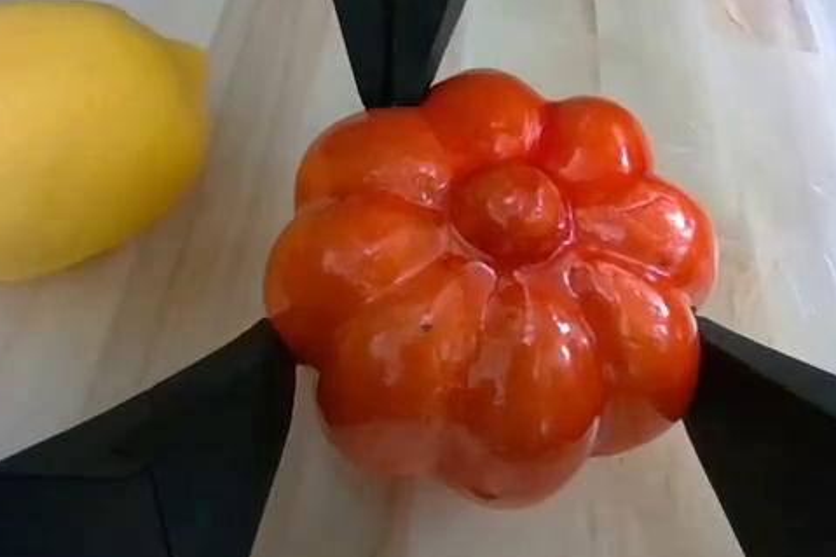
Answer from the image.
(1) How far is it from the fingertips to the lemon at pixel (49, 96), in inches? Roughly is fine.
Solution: 4 in.
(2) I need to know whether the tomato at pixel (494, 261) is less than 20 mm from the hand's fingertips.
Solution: No.
